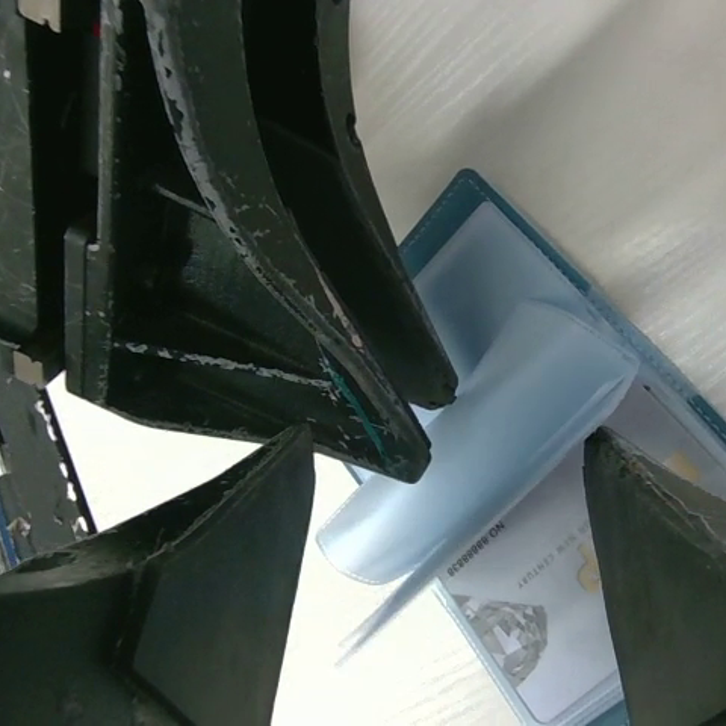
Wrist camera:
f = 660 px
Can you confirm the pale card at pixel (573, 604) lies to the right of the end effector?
yes

